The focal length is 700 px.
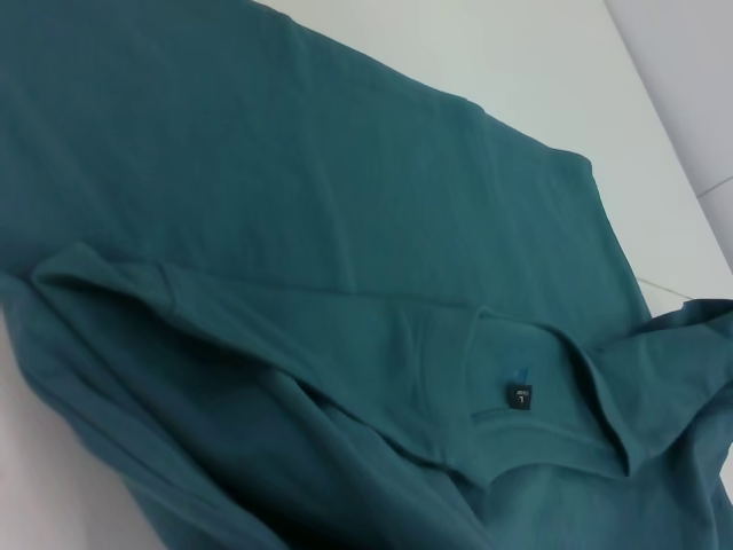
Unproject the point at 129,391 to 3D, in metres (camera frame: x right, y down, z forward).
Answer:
(-0.081, 0.040, 0.249)

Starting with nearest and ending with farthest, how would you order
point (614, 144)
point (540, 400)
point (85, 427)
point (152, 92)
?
point (85, 427) → point (152, 92) → point (540, 400) → point (614, 144)

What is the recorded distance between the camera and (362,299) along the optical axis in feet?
1.168

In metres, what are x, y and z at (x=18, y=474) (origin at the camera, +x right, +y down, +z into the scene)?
(-0.104, 0.060, 0.216)

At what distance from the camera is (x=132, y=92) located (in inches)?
12.48

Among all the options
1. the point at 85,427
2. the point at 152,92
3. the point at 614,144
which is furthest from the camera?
the point at 614,144

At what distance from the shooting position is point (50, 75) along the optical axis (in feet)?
0.958

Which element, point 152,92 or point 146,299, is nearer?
point 146,299

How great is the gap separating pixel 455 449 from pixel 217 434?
12.6 cm

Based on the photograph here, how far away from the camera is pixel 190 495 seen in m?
0.241

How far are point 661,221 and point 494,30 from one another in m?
0.275

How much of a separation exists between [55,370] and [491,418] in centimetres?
22.8

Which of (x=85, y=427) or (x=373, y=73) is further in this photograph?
(x=373, y=73)

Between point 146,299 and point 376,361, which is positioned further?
point 376,361

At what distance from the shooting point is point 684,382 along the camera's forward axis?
503 millimetres

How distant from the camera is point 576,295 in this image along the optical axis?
1.721ft

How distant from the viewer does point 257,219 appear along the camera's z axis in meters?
0.332

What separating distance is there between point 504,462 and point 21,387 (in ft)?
0.779

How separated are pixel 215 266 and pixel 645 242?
52.6 centimetres

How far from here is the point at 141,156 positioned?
0.995 ft

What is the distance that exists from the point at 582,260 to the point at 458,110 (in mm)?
157

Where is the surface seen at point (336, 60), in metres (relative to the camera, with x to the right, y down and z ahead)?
(-0.014, -0.138, 0.440)

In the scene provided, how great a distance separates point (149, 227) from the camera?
28.8 cm
